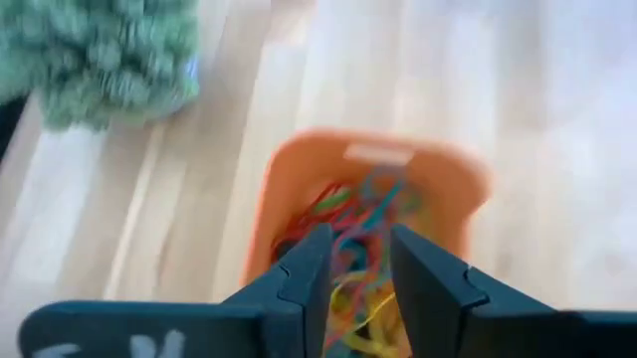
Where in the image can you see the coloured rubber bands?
(363, 224)

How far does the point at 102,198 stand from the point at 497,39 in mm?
414

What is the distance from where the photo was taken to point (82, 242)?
290 millimetres

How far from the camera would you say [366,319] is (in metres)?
0.227

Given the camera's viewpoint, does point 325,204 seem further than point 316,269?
Yes

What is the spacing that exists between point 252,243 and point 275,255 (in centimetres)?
4.1

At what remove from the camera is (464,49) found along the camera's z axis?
1.045 feet

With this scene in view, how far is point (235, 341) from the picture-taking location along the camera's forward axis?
0.119ft

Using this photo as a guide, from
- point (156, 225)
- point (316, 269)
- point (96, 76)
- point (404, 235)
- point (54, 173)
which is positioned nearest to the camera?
point (316, 269)

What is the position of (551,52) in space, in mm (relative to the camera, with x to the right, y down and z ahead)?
(225, -127, 311)

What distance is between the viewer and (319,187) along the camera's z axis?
28.1 centimetres

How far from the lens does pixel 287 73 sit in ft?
1.064

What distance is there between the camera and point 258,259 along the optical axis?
208 mm

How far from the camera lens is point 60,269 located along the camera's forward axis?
0.931 feet

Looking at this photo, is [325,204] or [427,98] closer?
[325,204]

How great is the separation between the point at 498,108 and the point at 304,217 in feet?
0.676

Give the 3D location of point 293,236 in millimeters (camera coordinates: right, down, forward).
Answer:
(-21, 40, 241)

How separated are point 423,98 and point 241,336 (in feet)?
1.005
